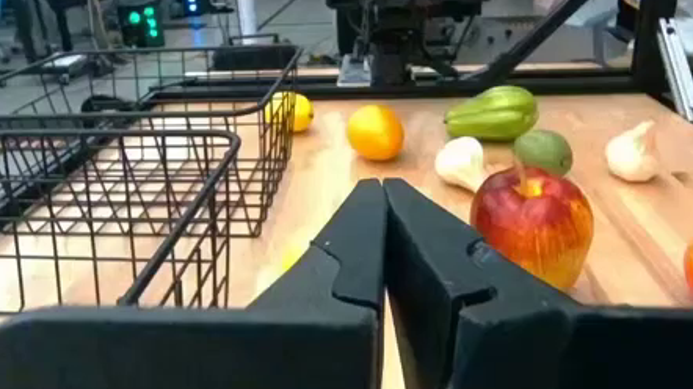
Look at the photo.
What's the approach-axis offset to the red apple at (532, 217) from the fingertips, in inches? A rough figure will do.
About 7 inches.

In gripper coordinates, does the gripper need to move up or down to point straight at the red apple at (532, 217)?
Down.

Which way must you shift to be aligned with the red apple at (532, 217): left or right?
Right.

